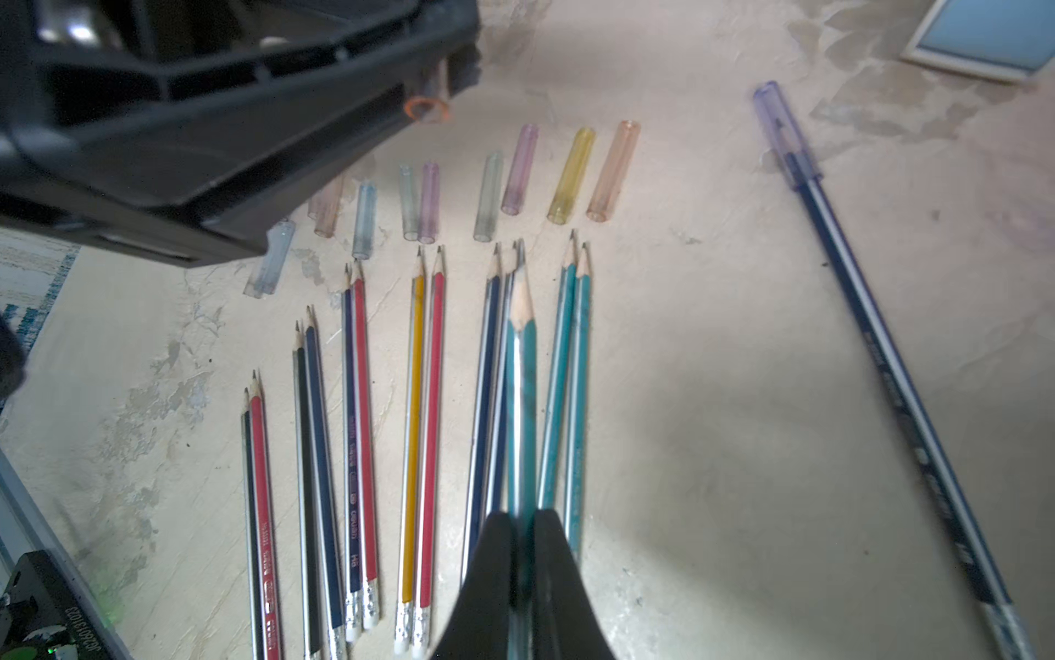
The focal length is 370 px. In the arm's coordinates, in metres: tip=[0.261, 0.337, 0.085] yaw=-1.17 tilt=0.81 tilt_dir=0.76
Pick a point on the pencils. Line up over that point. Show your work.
Pencils: at (415, 401)
Going straight down, the gripper lands at: (579, 501)
Error right in the image: about -0.085 m
Error up in the image: about 0.041 m
Image right, in the arm's axes = (cos(yaw), sin(yaw)) = (cos(-1.17), sin(-1.17)) = (0.390, -0.921)
Image up, in the arm's axes = (-sin(yaw), cos(yaw)) = (0.921, 0.390)
Move = error right * image right + error up * image up = -0.085 * (0.390, -0.921) + 0.041 * (0.921, 0.390) = (0.005, 0.094) m
Goal = tip + move = (0.261, 0.337) + (0.005, 0.094) = (0.266, 0.431) m
Length of the move = sqrt(0.005^2 + 0.094^2) = 0.094 m
Lined up before moving (within 0.02 m)? 0.094 >= 0.02, so no
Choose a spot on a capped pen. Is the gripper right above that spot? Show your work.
Capped pen: at (872, 315)
Going straight down, the gripper lands at: (579, 501)
Error right in the image: about 0.111 m
Error up in the image: about 0.066 m
Image right, in the arm's axes = (cos(yaw), sin(yaw)) = (cos(-1.17), sin(-1.17)) = (0.390, -0.921)
Image up, in the arm's axes = (-sin(yaw), cos(yaw)) = (0.921, 0.390)
Move = error right * image right + error up * image up = 0.111 * (0.390, -0.921) + 0.066 * (0.921, 0.390) = (0.104, -0.076) m
Goal = tip + move = (0.261, 0.337) + (0.104, -0.076) = (0.365, 0.261) m
Length of the move = sqrt(0.104^2 + (-0.076)^2) = 0.129 m
Lined up (within 0.02 m)? 0.129 >= 0.02, so no
